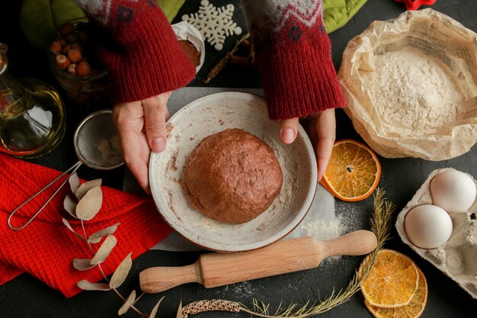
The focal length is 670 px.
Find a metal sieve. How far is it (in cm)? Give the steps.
Pixel: (87, 153)
Opposite edges: (14, 229), (113, 123)
Size in the image = √((113 − 14)² + (229 − 123)²) = 145 px
Physical size ≈ 18.8 cm
Depth = focal length × physical size / size in the image = 670 × 18.8 / 145 = 86.9 cm
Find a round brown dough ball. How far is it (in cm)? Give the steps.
Pixel: (232, 176)
Opposite edges: (184, 178), (282, 174)
Size in the image = √((282 − 184)² + (178 − 174)²) = 98 px
Physical size ≈ 12.0 cm
Depth = focal length × physical size / size in the image = 670 × 12.0 / 98 = 82.0 cm
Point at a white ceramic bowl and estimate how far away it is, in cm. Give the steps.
Pixel: (216, 122)
Opposite edges: (168, 139), (305, 213)
Size in the image = √((305 − 168)² + (213 − 139)²) = 156 px
Physical size ≈ 19.6 cm
Depth = focal length × physical size / size in the image = 670 × 19.6 / 156 = 84.2 cm
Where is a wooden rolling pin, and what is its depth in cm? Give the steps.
Pixel: (256, 261)
Opposite edges: (139, 282), (375, 241)
Size in the image = √((375 − 139)² + (282 − 241)²) = 240 px
Physical size ≈ 29.3 cm
Depth = focal length × physical size / size in the image = 670 × 29.3 / 240 = 81.8 cm
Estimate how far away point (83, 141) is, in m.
0.866
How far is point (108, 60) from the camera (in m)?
0.781
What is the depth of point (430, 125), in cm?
86.0
